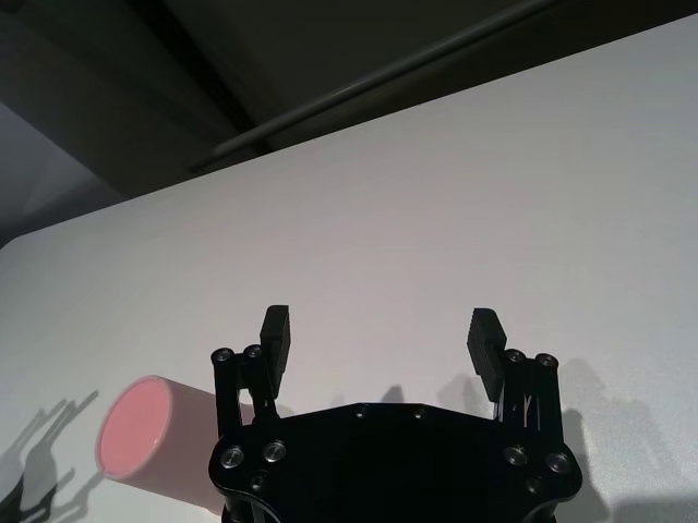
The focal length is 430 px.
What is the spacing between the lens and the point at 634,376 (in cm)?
20.0

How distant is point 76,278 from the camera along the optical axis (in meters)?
0.517

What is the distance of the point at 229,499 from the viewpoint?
10.0 cm

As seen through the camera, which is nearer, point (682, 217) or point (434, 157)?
point (682, 217)

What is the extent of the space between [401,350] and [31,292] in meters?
0.536

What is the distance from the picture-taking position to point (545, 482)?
10.4 cm

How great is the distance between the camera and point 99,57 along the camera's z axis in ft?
2.255

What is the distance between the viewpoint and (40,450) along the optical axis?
0.373 metres

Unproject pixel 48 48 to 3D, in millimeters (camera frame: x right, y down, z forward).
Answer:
(-431, -310, 607)

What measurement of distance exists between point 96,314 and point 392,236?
336mm

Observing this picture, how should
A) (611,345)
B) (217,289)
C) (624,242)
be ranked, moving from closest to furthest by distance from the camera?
(611,345) → (624,242) → (217,289)

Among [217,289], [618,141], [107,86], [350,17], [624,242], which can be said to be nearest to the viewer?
[624,242]

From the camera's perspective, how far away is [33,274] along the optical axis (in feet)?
1.907

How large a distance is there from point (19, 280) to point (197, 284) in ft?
1.232

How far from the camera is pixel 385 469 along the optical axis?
103 mm

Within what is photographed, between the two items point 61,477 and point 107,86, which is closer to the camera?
point 61,477

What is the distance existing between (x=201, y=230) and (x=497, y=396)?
0.374 metres

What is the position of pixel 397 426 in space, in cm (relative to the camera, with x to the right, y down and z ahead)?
(1.2, 4.3, 11.4)

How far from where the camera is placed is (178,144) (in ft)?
2.648

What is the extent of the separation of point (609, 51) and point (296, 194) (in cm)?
27.4

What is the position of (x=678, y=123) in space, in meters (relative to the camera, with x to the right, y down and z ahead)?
(0.199, -0.087, 0.259)

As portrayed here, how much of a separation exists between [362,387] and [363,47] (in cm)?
74.8

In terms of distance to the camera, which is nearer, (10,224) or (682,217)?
(682,217)
